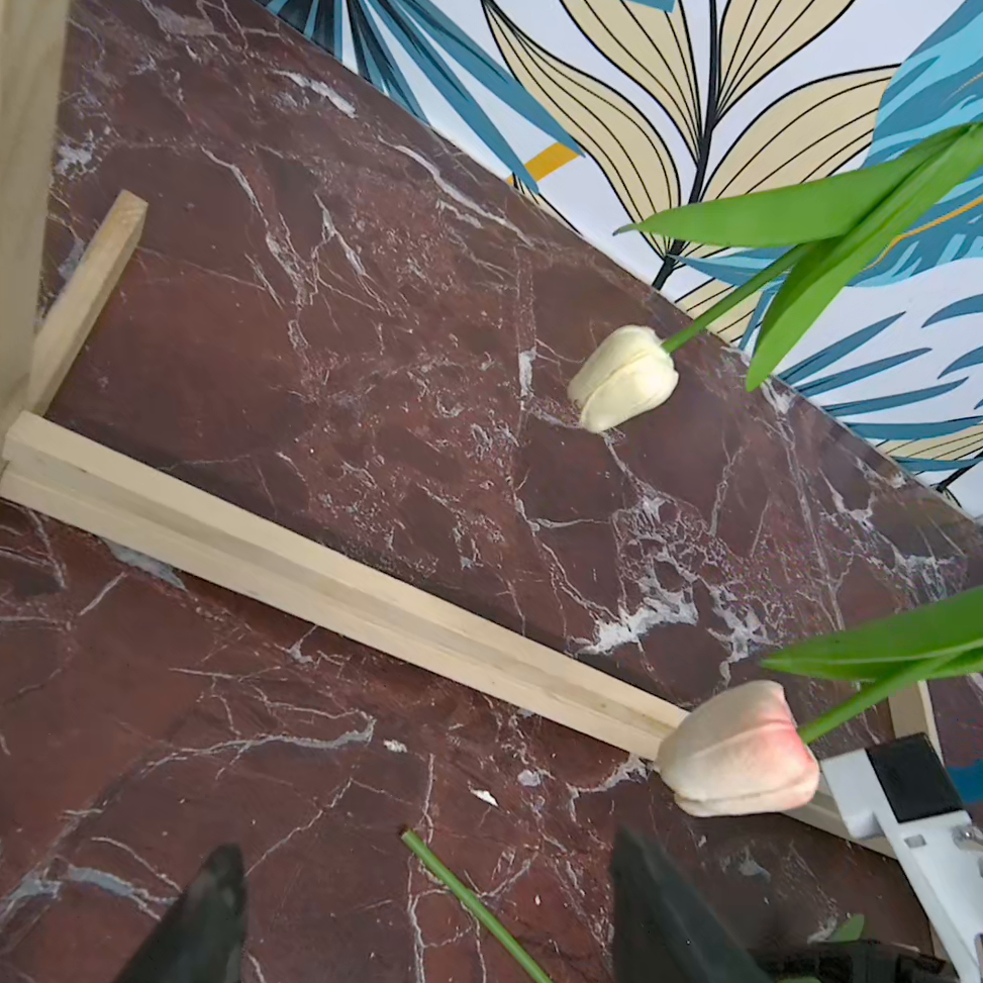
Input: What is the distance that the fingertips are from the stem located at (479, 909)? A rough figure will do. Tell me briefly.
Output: From the fingertips, the distance to the stem located at (479, 909) comes to 23 centimetres.
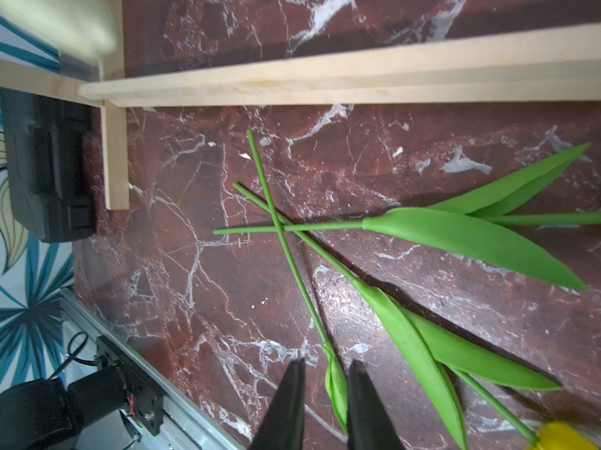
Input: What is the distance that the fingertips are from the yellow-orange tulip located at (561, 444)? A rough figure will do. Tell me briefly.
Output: From the fingertips, the distance to the yellow-orange tulip located at (561, 444) comes to 13 centimetres.
